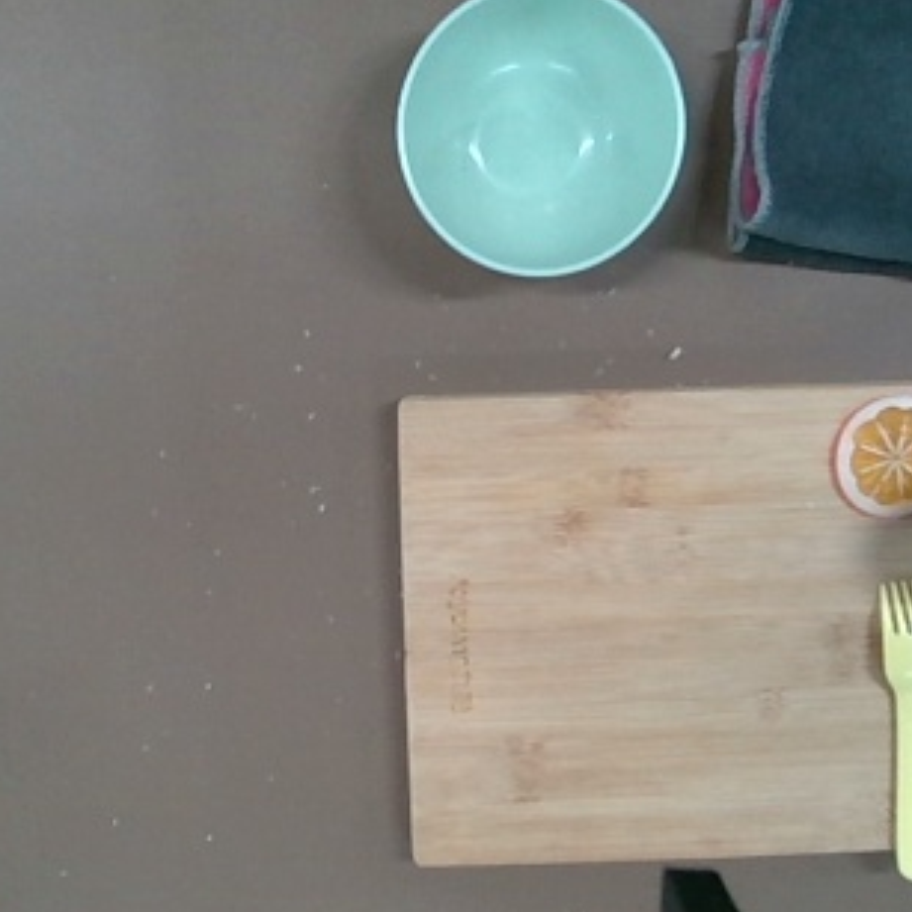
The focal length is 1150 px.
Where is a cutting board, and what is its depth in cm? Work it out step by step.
Location: (643, 574)
Edges: (744, 391), (758, 854)
Size in the image = sqrt((758 - 744)**2 + (854 - 391)**2) = 463 px
Actual size ~ 23.5 cm
Distance = focal length * actual size / size in the image = 1150 * 23.5 / 463 = 58.4 cm
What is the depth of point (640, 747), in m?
0.568
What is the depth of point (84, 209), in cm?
53.4
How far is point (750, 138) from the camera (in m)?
0.505
